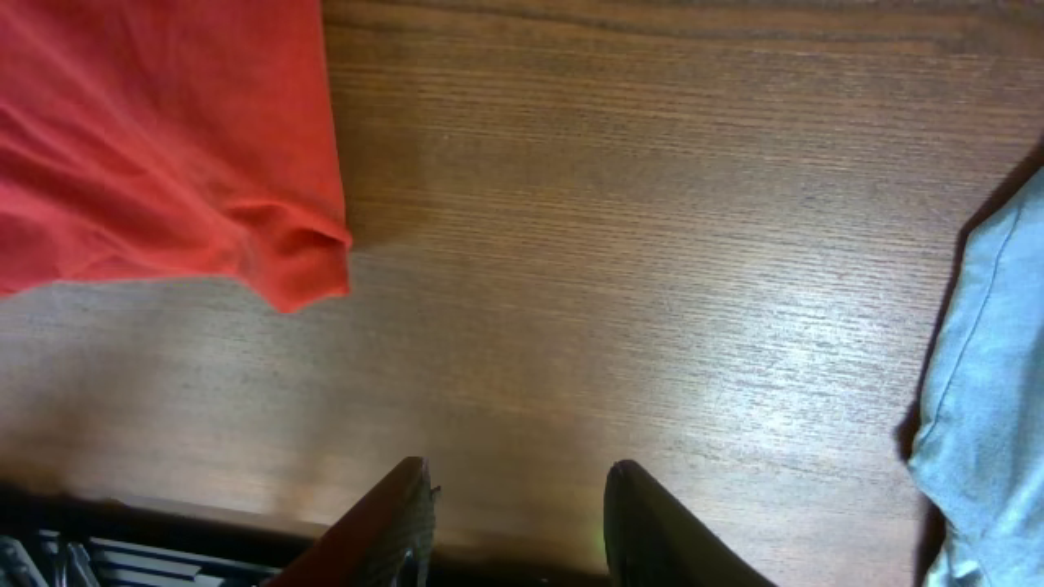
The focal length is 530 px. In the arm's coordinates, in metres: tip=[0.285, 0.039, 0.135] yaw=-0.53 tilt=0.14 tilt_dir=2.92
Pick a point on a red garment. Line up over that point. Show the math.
Red garment: at (172, 176)
Spot straight below the gripper: (565, 219)
Offset right in the picture ~ -0.174 m
Offset up in the picture ~ 0.014 m
Picture right, in the arm's axes = (cos(yaw), sin(yaw)) = (cos(-0.53), sin(-0.53)) = (0.863, -0.506)
Picture up, in the arm's axes = (-sin(yaw), cos(yaw)) = (0.506, 0.863)
Move = offset right * picture right + offset up * picture up = -0.174 * (0.863, -0.506) + 0.014 * (0.506, 0.863) = (-0.143, 0.100) m
Goal = tip + move = (0.285, 0.039) + (-0.143, 0.100) = (0.142, 0.139) m
Distance to move = sqrt((-0.143)**2 + 0.100**2) = 0.174 m
Lined up to begin with (within 0.02 m)? 0.174 >= 0.02, so no
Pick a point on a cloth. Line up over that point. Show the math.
Cloth: at (976, 463)
Spot straight below the gripper: (565, 219)
Offset right in the picture ~ 0.186 m
Offset up in the picture ~ -0.098 m
Picture right, in the arm's axes = (cos(yaw), sin(yaw)) = (cos(-0.53), sin(-0.53)) = (0.863, -0.506)
Picture up, in the arm's axes = (-sin(yaw), cos(yaw)) = (0.506, 0.863)
Move = offset right * picture right + offset up * picture up = 0.186 * (0.863, -0.506) + (-0.098) * (0.506, 0.863) = (0.111, -0.179) m
Goal = tip + move = (0.285, 0.039) + (0.111, -0.179) = (0.396, -0.140) m
Distance to move = sqrt(0.111**2 + (-0.179)**2) = 0.211 m
Lined up to begin with (within 0.02 m)? 0.211 >= 0.02, so no
